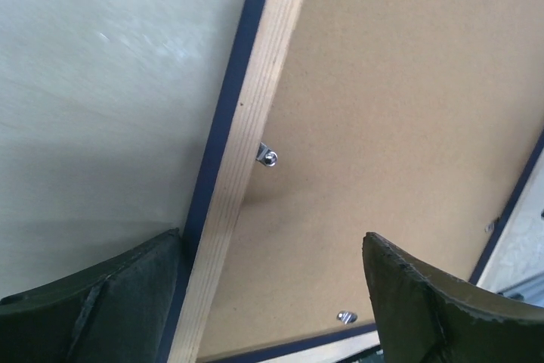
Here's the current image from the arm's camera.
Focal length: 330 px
| fingertips to the brown backing board seen at column 421, row 83 along approach axis | 10.2 cm |
| the brown backing board seen at column 421, row 83 offset from gripper (L/R) | right: 9.2 cm |
